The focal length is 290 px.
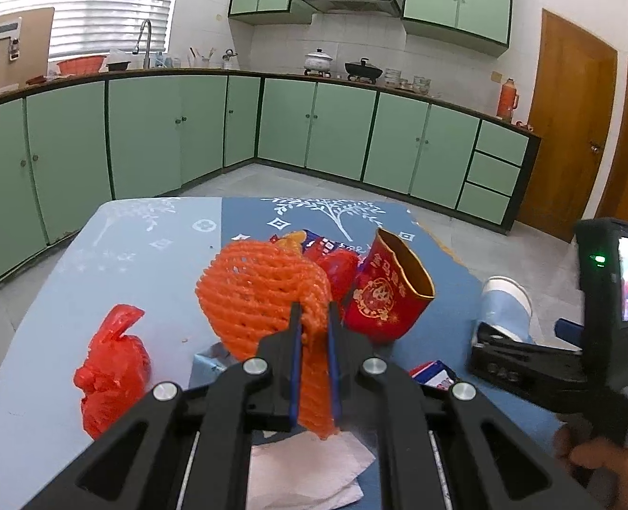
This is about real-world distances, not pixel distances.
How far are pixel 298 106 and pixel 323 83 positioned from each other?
0.273 m

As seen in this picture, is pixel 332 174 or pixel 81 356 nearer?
pixel 81 356

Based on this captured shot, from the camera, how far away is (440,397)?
6.8 cm

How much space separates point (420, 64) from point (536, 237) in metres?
1.774

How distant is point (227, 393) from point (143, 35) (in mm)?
2212

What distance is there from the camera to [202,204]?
0.426m

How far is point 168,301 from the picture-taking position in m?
0.252

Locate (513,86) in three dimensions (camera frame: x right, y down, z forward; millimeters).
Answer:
(1455, -1197, 1462)

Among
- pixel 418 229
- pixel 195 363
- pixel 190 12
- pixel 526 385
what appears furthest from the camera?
pixel 190 12

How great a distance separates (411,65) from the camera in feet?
6.506

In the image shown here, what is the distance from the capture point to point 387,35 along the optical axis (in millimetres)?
1921

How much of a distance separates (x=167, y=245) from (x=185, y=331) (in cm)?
14.5

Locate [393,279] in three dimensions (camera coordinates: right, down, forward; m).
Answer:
(0.063, 0.019, 0.222)

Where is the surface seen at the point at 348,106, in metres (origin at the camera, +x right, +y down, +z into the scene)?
(0.248, -1.068, 1.886)

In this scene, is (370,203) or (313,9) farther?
(313,9)

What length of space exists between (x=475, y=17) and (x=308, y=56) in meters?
1.380

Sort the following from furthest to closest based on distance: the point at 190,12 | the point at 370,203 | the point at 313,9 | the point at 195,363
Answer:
the point at 313,9
the point at 190,12
the point at 370,203
the point at 195,363

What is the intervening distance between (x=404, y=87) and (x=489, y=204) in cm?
105.6

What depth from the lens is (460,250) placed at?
1.532 metres

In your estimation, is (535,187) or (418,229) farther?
(535,187)

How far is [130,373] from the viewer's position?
5.12 inches

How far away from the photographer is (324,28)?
2080 mm

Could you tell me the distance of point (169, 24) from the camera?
1449 millimetres
